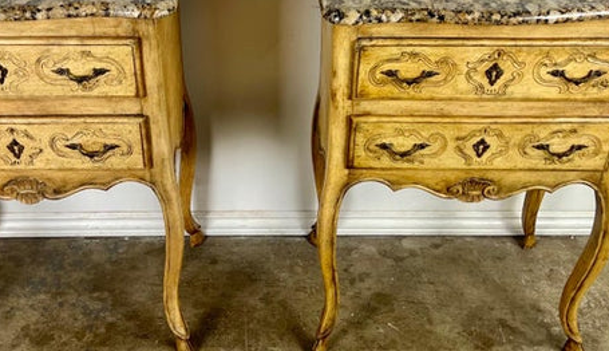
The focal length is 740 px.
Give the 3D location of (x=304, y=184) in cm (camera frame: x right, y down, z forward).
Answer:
(0, 2, 214)

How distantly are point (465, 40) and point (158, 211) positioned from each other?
1137mm

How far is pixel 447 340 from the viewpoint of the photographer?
1.93m

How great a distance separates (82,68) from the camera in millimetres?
1363

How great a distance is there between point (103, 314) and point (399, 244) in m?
0.88

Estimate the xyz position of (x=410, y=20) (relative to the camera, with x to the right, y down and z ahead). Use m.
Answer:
(0.19, -0.27, 1.31)

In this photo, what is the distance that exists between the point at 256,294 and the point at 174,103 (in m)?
0.64

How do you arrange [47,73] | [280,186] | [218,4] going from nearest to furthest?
[47,73] < [218,4] < [280,186]

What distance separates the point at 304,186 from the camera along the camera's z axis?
215 centimetres

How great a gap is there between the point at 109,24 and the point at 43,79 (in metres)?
0.18

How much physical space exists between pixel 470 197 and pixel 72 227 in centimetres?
121

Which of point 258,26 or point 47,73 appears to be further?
point 258,26

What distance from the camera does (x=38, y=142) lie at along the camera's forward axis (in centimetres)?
145

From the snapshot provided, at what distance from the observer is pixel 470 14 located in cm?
131

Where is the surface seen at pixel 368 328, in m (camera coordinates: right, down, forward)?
(0.16, 0.40, 1.95)

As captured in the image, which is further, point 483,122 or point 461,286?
point 461,286

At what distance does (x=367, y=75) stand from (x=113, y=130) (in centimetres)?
51

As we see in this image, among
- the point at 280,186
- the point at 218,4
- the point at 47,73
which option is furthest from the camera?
the point at 280,186

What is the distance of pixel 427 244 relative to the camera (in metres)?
2.24

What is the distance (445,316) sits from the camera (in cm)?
200

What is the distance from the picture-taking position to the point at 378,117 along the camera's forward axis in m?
1.46

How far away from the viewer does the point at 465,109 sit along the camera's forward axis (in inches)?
57.5
